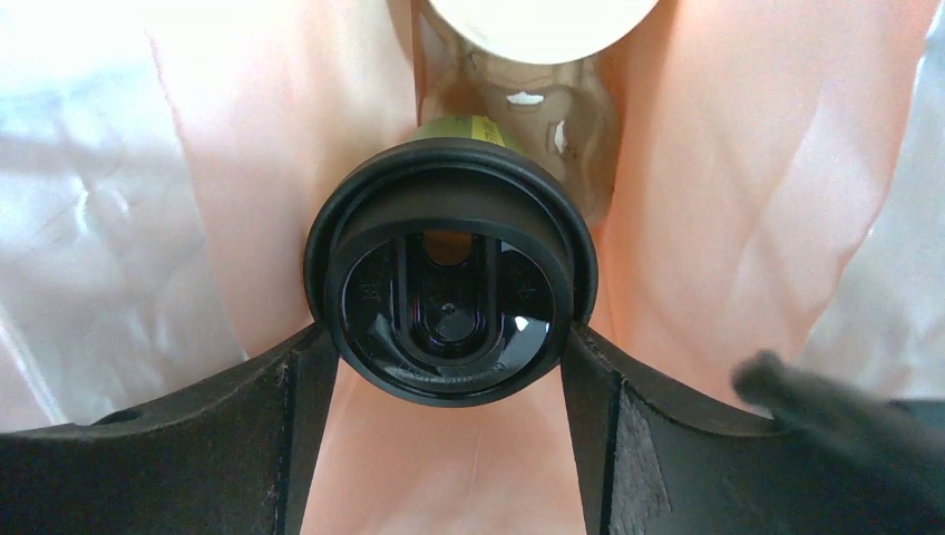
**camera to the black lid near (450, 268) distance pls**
That's 13.6 cm.

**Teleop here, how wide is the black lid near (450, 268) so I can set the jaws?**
7.7 cm or so.

